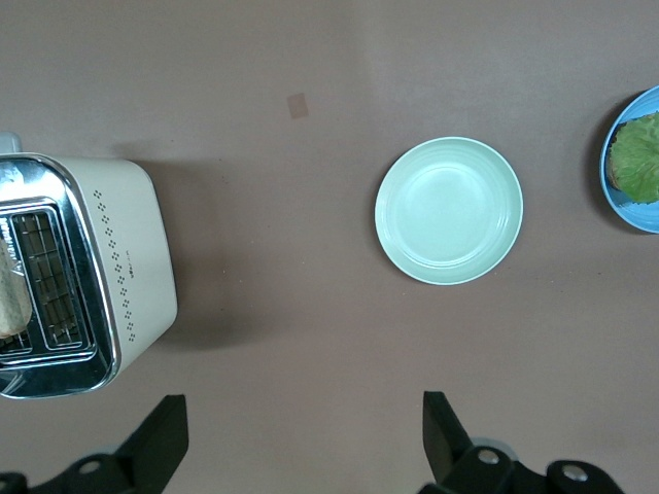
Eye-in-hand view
[request] camera to the surface at (315, 374) distance pls
[reply] Estimated at 60.5 cm.
[request] If I'm looking through this camera, how far away is the surface at (306, 311)?
[reply] The camera is 58.6 cm from the surface at (306, 311).
[request] How far does the surface at (629, 282) lie from the point of view of this shot?
[reply] 57.6 cm.
